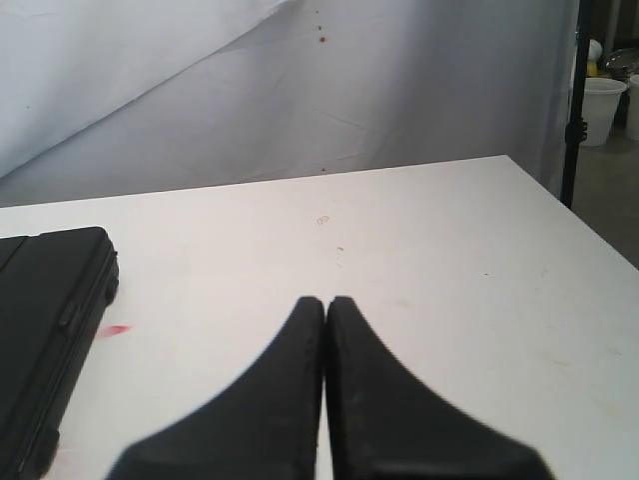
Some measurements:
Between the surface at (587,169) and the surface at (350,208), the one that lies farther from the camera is the surface at (587,169).
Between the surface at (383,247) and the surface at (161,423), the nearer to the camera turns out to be the surface at (161,423).
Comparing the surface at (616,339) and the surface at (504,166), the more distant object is the surface at (504,166).
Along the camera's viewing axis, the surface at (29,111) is 90.5 centimetres out.
